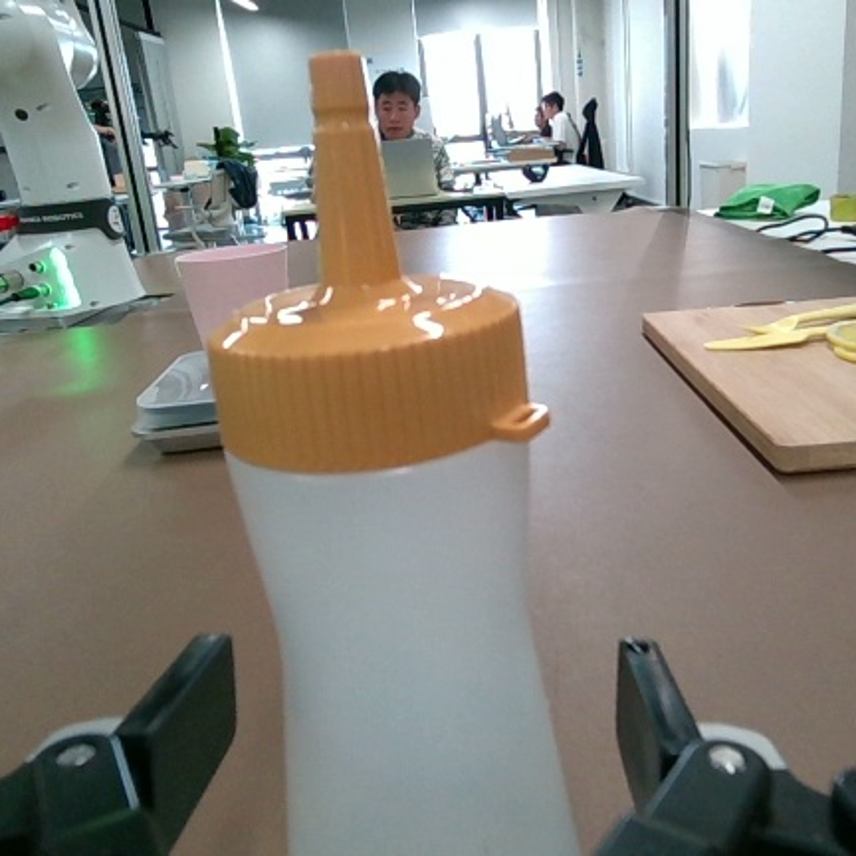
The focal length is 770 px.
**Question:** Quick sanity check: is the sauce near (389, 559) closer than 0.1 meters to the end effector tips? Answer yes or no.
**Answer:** yes

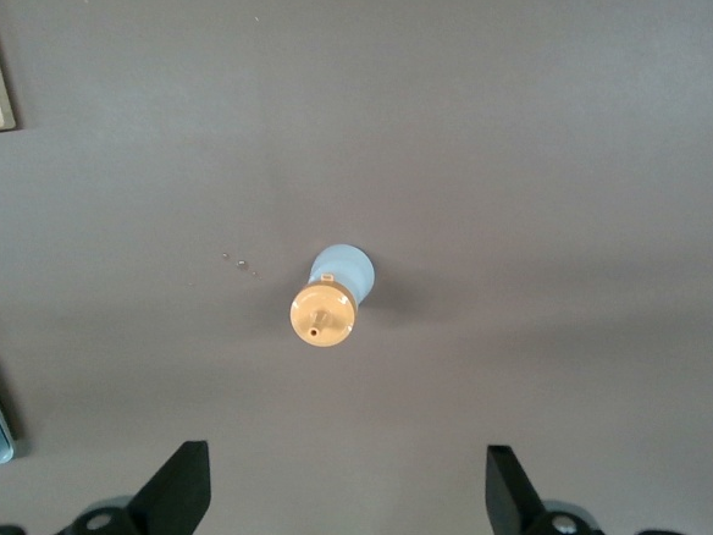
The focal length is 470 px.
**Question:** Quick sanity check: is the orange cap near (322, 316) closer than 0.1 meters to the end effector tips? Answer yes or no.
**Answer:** no

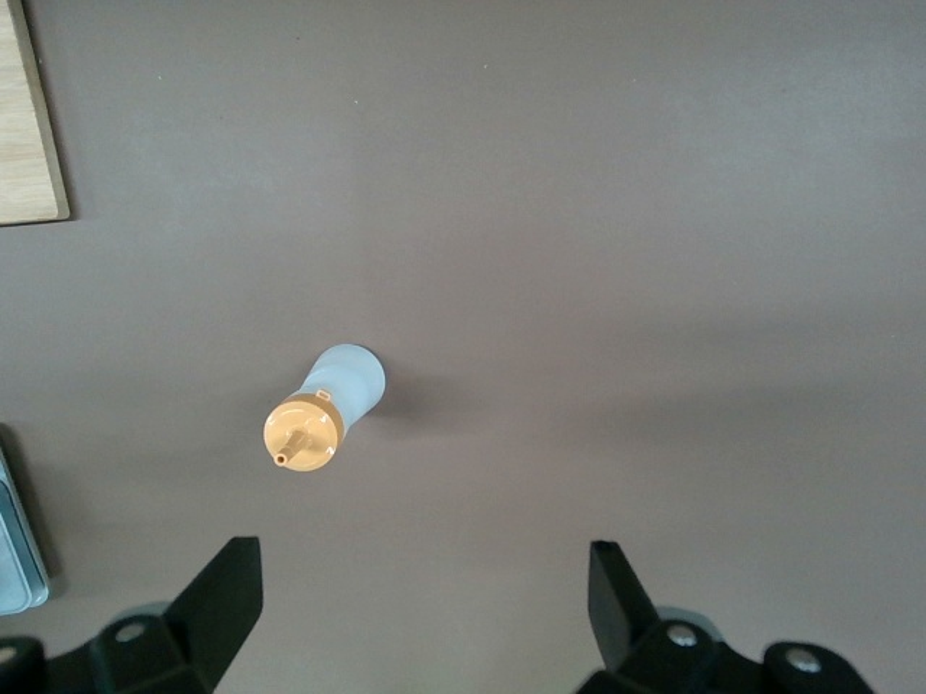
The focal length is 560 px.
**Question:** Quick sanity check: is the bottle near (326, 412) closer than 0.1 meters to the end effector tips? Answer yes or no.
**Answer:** no

